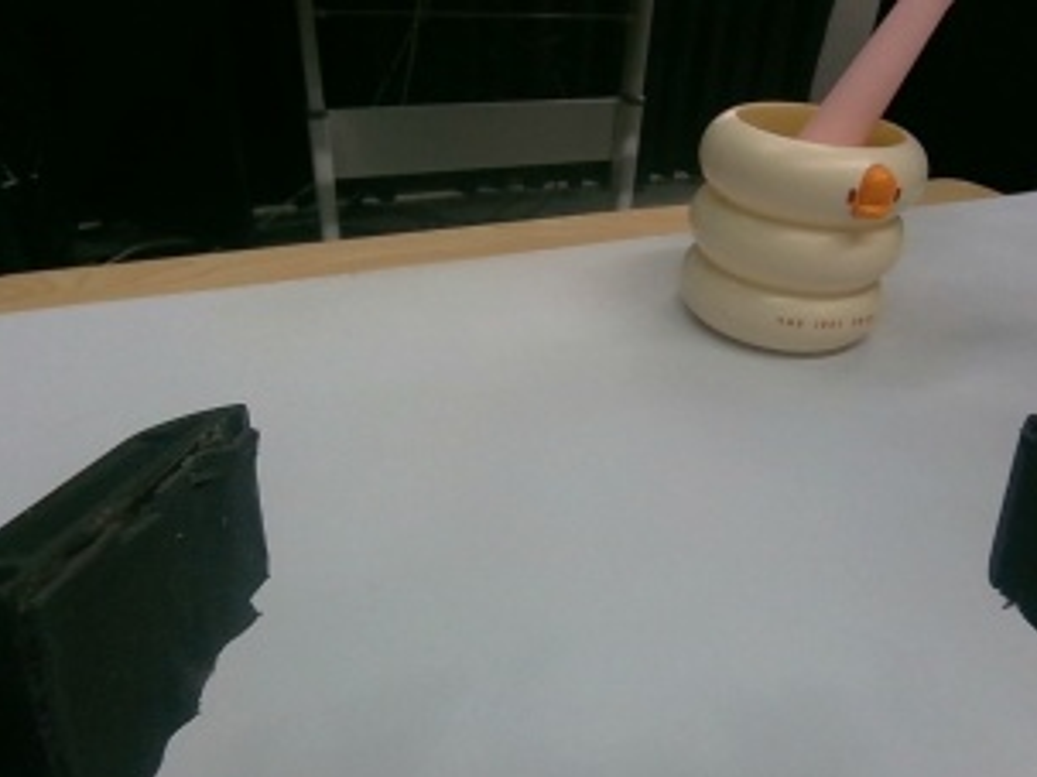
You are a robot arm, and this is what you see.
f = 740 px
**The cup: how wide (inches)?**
The cup: about 3.7 inches.

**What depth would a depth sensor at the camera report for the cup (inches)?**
About 12.4 inches from the camera.

